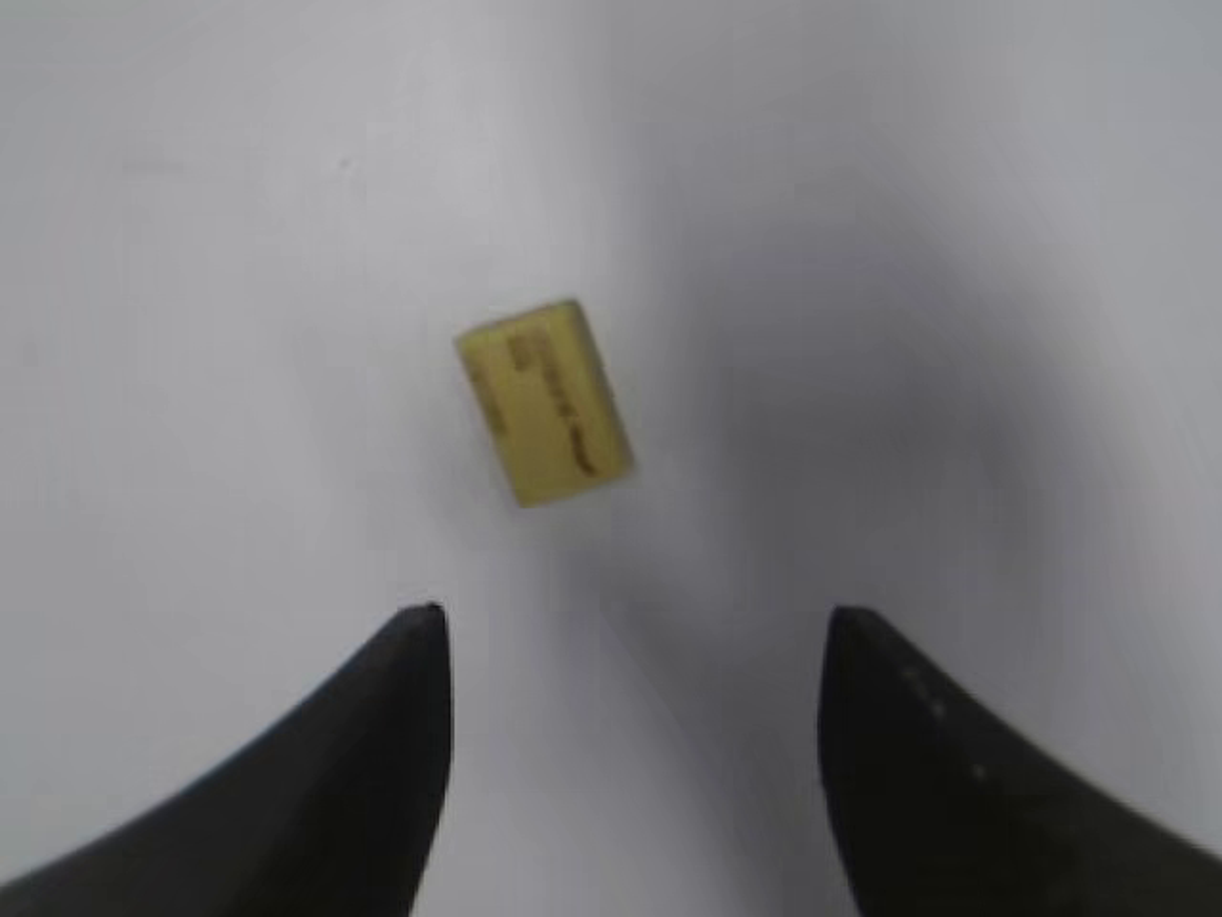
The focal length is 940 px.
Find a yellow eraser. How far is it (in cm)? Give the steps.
Pixel: (531, 363)
Edge pixels: (516, 318), (576, 491)
Apparent size = sqrt((576 - 516)**2 + (491 - 318)**2) = 183 px
Real size ~ 3.3 cm
Depth = focal length * real size / apparent size = 940 * 3.3 / 183 = 17.0 cm
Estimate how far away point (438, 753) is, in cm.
11.3
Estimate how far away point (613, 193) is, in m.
0.167
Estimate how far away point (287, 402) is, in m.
0.178
